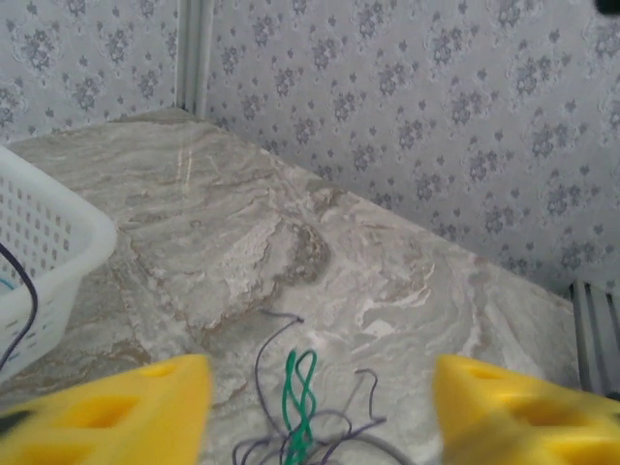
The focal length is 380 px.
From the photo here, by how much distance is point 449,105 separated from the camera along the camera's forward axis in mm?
538

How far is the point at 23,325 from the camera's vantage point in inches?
8.32

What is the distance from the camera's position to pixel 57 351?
0.909ft

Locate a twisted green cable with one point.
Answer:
(300, 392)

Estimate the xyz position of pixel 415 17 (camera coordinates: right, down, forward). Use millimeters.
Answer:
(136, -292, 511)

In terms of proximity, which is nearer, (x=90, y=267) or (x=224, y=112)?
(x=90, y=267)

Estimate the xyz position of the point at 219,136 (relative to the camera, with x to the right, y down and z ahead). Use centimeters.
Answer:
(-15.8, -16.1, 63.0)

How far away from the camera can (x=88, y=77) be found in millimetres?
550

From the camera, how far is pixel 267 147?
2.339ft

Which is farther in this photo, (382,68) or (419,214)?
(419,214)

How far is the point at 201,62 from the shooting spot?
27.11 inches

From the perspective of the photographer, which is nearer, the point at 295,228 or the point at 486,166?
the point at 295,228

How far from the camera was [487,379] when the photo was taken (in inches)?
2.99

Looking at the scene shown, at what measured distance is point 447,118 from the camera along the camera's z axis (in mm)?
546

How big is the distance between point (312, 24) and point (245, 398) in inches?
21.11

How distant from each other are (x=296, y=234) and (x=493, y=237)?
1.049 ft

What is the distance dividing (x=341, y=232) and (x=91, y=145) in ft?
1.17

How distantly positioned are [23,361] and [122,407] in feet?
0.79
